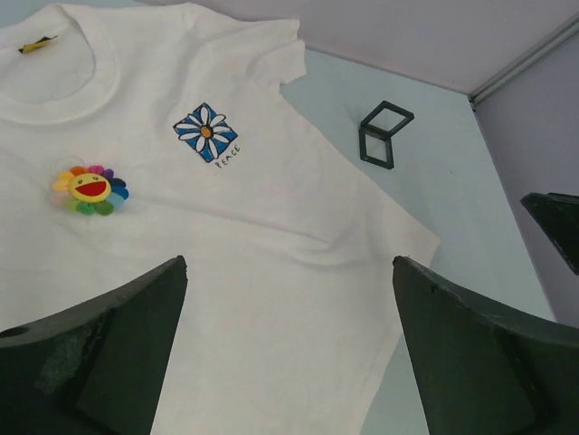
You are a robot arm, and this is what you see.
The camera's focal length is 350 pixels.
The remaining forward travel before the fingers are even with the T-shirt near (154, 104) is 13.3 inches.
The Euclidean distance from the gripper fingertips to the flower emblem near (205, 131) is 15.4 inches.
To line the gripper up with the T-shirt, it needs to move 7.2 inches to the left.
